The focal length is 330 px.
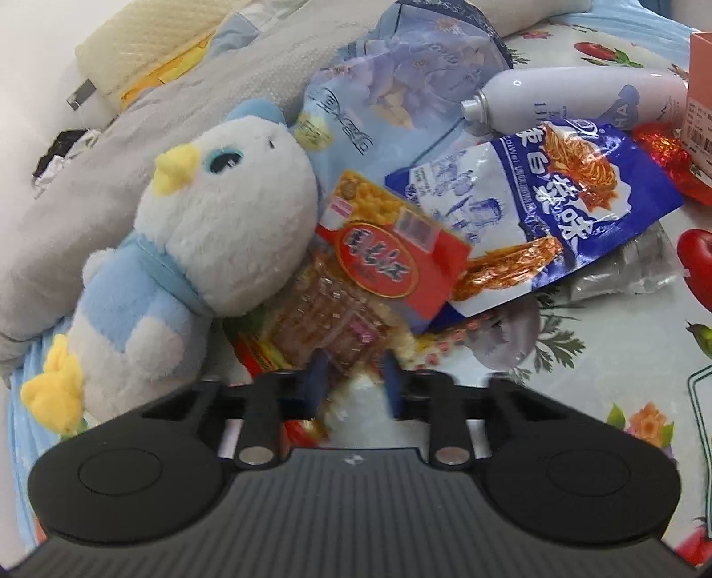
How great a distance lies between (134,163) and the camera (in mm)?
302

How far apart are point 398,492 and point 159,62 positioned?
177.7 cm

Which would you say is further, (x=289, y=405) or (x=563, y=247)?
(x=563, y=247)

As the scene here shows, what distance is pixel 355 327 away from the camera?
0.591 ft

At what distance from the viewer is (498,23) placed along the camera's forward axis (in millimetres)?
337

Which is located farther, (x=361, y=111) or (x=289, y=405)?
(x=361, y=111)

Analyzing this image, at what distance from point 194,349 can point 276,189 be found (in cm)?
9.9

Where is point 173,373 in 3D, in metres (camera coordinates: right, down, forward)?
(-0.096, 0.050, 0.152)

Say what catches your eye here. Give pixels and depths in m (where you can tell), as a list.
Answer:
- rumpled grey blanket [134, 147]: 0.329 m
- clear-wrapped brown snack packet [329, 320]
- large pale-blue printed tissue pack [401, 89]: 0.227 m

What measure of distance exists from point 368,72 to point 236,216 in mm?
155

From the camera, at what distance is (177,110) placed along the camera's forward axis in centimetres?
35.0

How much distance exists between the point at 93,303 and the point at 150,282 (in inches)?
1.67

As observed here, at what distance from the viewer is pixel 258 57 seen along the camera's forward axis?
38.1 centimetres

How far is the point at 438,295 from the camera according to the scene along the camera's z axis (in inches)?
6.41

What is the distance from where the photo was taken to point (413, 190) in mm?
197

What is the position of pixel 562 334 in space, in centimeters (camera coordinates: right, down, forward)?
(10.8, 2.9, 14.8)

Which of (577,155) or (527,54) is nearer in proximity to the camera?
(577,155)

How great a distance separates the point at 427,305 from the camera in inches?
6.52
